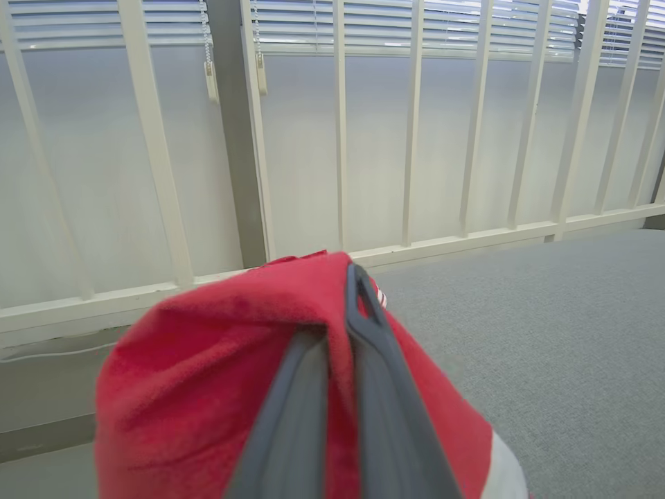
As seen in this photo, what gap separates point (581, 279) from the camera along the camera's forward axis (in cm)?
45.5

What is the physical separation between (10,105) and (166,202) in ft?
1.550

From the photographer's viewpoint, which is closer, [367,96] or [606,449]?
[606,449]

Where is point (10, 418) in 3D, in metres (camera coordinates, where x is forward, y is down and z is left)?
(0.638, 0.337, 0.641)

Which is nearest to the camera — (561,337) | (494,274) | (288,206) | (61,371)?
(561,337)

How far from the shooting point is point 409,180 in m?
0.897

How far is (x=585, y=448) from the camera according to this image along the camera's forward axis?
0.254 m

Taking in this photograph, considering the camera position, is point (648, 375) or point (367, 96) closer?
point (648, 375)

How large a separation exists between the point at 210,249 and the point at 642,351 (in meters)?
1.001

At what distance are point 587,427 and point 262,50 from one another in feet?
2.798

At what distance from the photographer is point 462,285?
1.523ft

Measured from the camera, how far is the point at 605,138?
1.113 m

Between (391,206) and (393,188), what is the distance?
0.054 m

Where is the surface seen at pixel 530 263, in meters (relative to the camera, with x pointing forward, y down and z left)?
(0.506, 0.020, -0.295)

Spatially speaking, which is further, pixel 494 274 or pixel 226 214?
pixel 226 214

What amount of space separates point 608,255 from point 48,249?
1.264 m

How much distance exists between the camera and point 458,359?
0.341 m

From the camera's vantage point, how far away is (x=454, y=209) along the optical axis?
41.79 inches

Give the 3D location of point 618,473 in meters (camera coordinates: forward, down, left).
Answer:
(0.237, 0.162, -0.208)

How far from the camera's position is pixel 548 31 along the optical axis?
0.853m

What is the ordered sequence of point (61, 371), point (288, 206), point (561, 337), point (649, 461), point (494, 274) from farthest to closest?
point (288, 206), point (61, 371), point (494, 274), point (561, 337), point (649, 461)

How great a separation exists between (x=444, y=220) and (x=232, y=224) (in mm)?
660

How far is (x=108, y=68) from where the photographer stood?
798 mm
